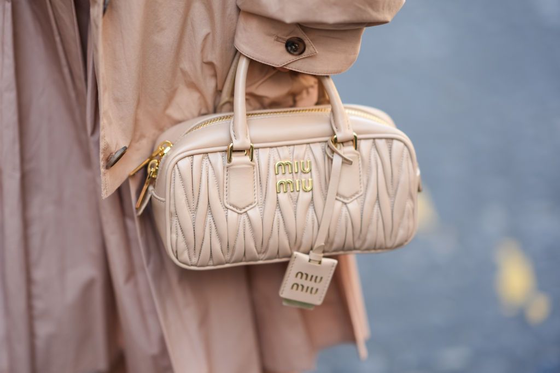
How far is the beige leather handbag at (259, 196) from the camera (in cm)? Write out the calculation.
Endpoints: (197, 269), (361, 105)
Actual size ≈ 22.9 cm
Size in the image = √((361 − 197)² + (269 − 105)²) = 232 px
Focal length ≈ 1400 px
Distance from the camera = focal length × actual size ÷ size in the image = 1400 × 22.9 ÷ 232 = 138.2 cm
